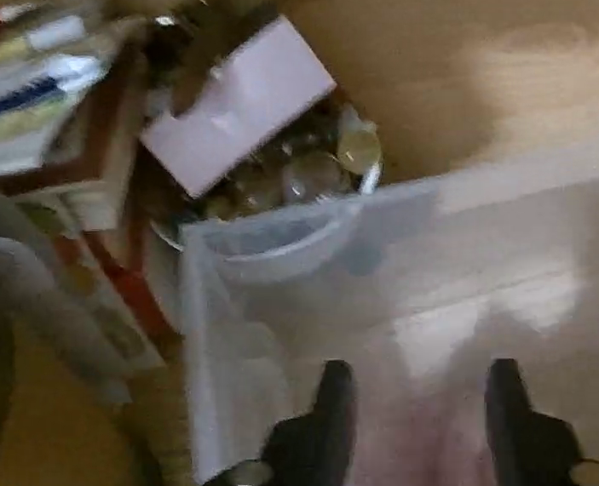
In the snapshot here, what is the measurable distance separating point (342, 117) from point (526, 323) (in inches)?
4.93

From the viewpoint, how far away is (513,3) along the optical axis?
0.800 feet

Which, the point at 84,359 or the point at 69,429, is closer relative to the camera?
the point at 69,429

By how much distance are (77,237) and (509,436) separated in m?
0.154

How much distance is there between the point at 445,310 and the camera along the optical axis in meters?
0.225

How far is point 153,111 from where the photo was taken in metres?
0.196

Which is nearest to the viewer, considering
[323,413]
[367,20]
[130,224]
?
[323,413]

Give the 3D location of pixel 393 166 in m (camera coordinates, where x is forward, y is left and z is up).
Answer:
(0.311, -0.056, 0.047)

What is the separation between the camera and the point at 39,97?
0.472 feet

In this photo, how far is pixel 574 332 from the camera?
20.3 cm

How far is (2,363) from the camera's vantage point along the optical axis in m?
0.115

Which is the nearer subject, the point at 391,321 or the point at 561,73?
the point at 391,321

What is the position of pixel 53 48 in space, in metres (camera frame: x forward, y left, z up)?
(0.165, 0.092, 0.068)

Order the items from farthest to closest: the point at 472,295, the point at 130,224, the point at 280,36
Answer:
1. the point at 472,295
2. the point at 130,224
3. the point at 280,36

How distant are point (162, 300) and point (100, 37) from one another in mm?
110

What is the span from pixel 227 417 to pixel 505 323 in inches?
5.25

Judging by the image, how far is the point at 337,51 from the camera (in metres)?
0.257

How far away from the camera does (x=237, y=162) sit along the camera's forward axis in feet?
0.727

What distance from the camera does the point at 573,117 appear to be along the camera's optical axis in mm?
300

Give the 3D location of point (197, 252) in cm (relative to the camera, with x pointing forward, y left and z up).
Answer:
(17.1, 3.4, -0.3)

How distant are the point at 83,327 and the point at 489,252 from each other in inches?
6.55

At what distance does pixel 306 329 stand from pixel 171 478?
88mm

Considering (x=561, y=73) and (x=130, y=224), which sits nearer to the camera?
(x=130, y=224)
